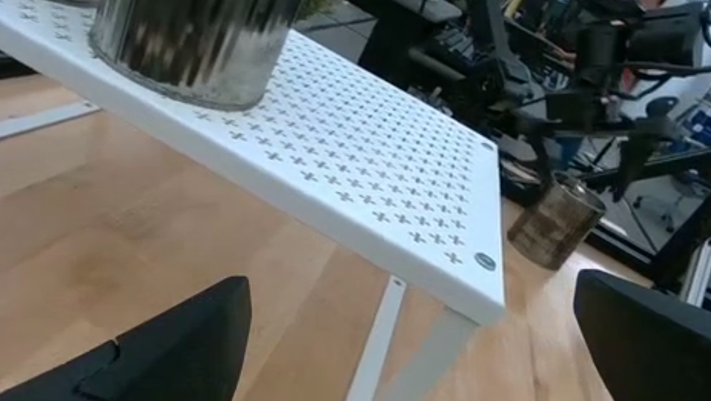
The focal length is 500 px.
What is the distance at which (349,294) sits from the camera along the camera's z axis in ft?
1.252

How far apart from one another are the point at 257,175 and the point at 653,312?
139 millimetres

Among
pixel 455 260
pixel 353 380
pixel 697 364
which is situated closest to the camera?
pixel 697 364

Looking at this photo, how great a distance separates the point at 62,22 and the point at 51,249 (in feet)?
0.467

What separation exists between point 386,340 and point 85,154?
0.266m

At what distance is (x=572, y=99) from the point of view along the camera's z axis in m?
0.588

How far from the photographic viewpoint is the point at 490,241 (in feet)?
0.726

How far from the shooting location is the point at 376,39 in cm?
109.2

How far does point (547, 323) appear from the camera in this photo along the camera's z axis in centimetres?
48.0

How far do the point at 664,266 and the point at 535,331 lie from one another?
1.271 ft

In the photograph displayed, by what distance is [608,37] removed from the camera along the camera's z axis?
1.870 ft

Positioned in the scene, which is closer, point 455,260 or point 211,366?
point 211,366

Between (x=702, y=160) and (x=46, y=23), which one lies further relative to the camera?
(x=702, y=160)

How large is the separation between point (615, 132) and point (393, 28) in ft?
2.041

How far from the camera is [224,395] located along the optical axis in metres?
0.092

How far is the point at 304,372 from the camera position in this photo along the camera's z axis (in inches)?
11.76

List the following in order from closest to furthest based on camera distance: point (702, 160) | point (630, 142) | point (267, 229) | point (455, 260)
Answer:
1. point (455, 260)
2. point (267, 229)
3. point (630, 142)
4. point (702, 160)

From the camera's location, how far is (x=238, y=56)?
198mm

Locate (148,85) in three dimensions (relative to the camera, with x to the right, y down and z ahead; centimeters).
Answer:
(-8.1, -4.5, 19.5)

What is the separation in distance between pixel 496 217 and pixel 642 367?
16.7 cm

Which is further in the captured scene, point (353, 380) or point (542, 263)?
point (542, 263)

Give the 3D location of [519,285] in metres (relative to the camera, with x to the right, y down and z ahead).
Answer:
(0.175, 0.090, 0.524)

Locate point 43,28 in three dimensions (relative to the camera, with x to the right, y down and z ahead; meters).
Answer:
(-0.124, -0.068, 0.198)
